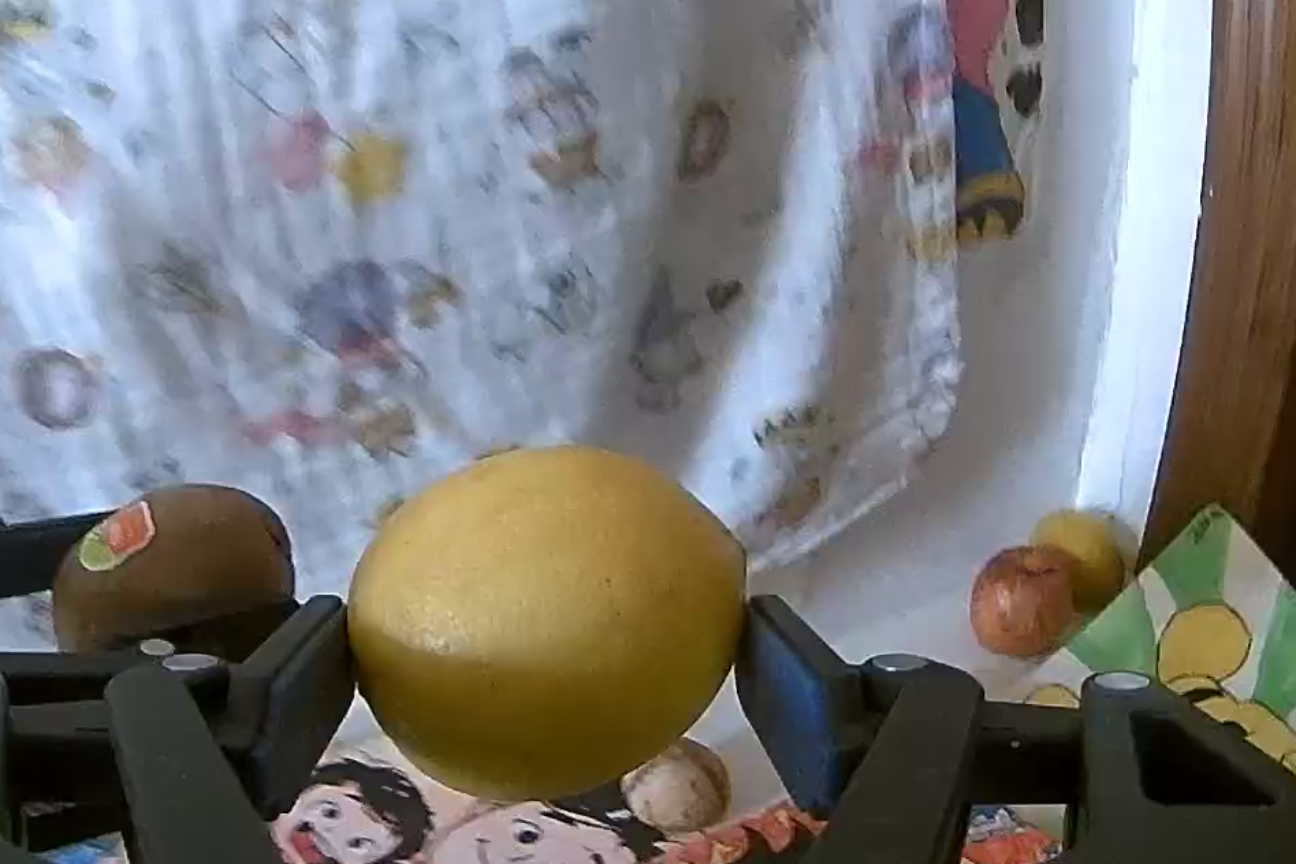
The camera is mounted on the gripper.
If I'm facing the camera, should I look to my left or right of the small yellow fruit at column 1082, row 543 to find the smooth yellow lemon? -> Right.
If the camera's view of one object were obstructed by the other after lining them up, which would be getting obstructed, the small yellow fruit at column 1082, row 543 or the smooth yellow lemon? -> The small yellow fruit.
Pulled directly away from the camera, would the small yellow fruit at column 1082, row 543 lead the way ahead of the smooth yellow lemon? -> Yes.
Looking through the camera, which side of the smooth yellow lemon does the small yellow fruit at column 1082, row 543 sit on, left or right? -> Right.
